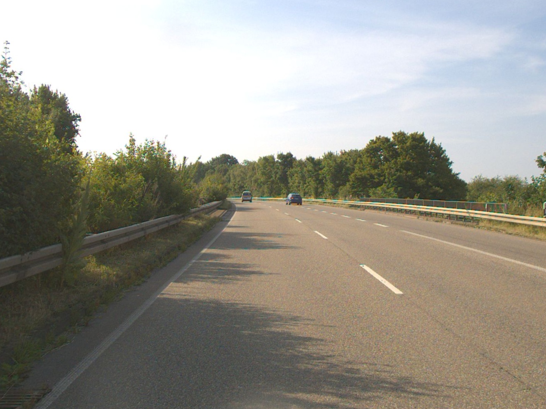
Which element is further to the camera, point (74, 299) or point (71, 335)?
point (74, 299)

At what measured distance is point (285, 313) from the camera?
8509 mm

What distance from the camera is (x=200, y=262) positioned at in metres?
14.7

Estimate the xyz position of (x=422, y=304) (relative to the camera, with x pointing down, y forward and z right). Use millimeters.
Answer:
(1319, 9207, 2075)

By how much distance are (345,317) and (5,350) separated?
13.1 ft

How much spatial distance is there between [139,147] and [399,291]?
41.0 ft

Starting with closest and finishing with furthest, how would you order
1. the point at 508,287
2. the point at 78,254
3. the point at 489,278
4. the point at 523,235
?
the point at 78,254
the point at 508,287
the point at 489,278
the point at 523,235

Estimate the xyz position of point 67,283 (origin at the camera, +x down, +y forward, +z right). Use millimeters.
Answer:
(1028, 9190, -2820)

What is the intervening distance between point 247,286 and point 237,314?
2.47 metres

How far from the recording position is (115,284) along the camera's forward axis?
9.83 m

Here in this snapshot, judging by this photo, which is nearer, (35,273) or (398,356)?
(398,356)

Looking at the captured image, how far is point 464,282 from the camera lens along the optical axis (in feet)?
37.5

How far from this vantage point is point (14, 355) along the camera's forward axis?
5.78 m

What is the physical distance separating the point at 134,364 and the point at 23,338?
41.3 inches

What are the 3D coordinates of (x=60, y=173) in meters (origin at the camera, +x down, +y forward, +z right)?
(-0.32, 7.26, -2.31)

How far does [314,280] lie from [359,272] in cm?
151

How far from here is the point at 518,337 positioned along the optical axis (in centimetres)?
723

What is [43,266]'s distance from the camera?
832cm

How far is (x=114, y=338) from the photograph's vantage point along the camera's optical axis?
7031mm

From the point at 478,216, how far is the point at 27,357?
29.4 metres

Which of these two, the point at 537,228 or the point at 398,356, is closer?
the point at 398,356

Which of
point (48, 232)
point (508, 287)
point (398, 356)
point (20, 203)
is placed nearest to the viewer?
point (398, 356)

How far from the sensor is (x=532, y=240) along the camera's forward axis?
912 inches
